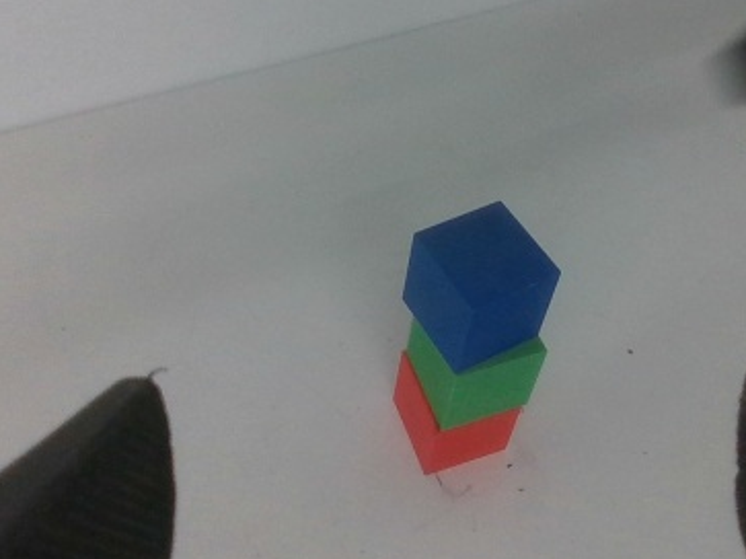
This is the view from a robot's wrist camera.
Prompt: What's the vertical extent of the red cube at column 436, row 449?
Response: About 1.7 inches.

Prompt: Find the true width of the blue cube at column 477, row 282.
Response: About 2.8 inches.

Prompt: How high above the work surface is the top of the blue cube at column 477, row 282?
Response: About 5.7 inches.

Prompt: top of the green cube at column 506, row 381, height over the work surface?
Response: About 4.0 inches.

